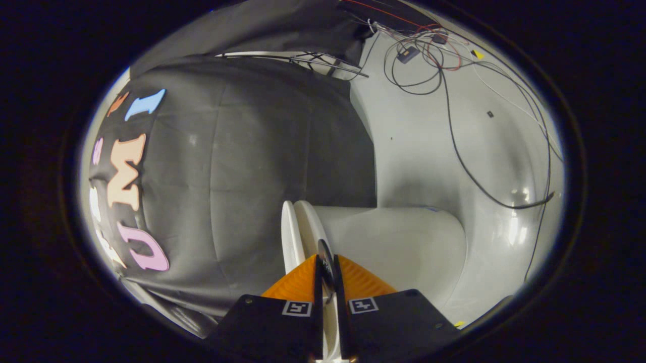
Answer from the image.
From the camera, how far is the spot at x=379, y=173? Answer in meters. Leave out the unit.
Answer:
0.539
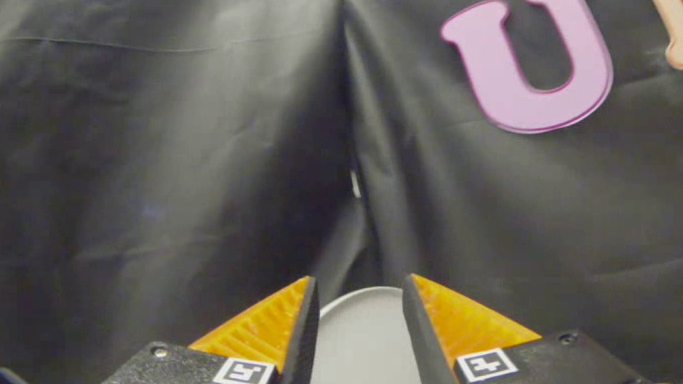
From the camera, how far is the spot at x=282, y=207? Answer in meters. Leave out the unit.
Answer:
0.525
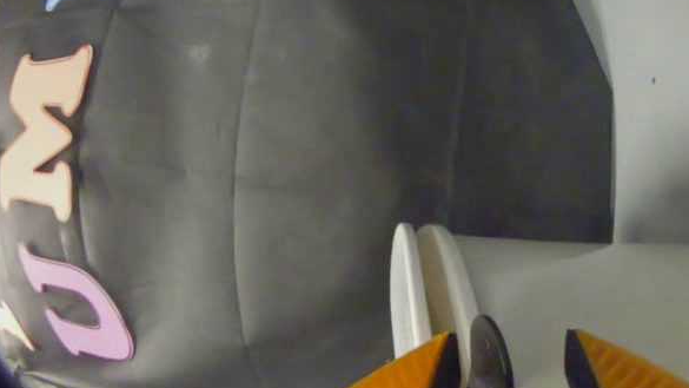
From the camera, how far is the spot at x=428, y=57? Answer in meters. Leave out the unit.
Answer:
0.488
